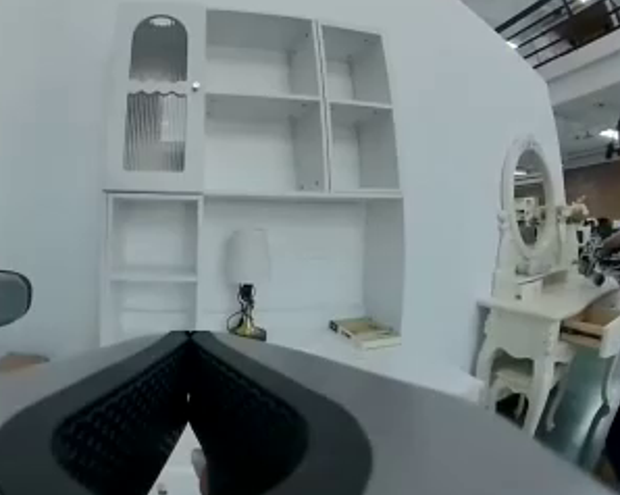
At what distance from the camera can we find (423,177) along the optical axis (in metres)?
1.48

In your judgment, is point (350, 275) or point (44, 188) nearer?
point (44, 188)

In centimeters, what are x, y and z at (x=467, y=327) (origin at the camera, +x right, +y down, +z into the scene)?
(80.5, 41.5, 167.0)

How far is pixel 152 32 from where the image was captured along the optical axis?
73.5cm

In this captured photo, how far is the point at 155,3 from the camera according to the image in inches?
28.51

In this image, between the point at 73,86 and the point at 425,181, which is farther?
the point at 425,181

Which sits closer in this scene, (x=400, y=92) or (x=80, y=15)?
(x=80, y=15)

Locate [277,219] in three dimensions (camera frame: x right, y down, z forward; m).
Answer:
(-0.120, -0.106, 1.217)

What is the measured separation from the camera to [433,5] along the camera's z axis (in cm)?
151.3

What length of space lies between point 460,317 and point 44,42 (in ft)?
7.46

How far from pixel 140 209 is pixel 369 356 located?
3.028ft

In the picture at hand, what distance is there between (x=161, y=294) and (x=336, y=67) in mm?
1184

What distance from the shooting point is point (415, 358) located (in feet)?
3.42

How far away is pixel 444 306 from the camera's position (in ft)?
5.21

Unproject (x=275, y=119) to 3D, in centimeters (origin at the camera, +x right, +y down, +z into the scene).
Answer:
(-11.2, -48.4, 114.1)

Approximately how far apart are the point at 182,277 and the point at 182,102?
52.3cm

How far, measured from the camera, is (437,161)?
59.58 inches

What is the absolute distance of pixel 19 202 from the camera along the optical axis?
0.81 metres

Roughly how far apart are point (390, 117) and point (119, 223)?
3.341 feet

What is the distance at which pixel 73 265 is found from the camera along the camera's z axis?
3.015 feet

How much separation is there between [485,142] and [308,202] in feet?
3.62
